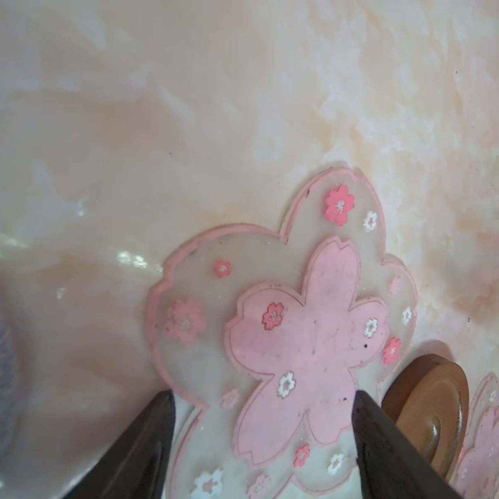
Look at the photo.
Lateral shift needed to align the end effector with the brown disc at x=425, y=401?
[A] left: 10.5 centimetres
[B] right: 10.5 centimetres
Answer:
[B] right: 10.5 centimetres
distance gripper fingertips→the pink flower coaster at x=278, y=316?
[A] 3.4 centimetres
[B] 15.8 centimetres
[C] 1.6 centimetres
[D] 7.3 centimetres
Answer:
[A] 3.4 centimetres
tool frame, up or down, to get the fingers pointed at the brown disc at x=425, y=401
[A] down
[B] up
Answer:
[A] down
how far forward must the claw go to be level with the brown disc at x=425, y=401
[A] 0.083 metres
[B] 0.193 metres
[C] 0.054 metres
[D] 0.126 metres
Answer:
[C] 0.054 metres
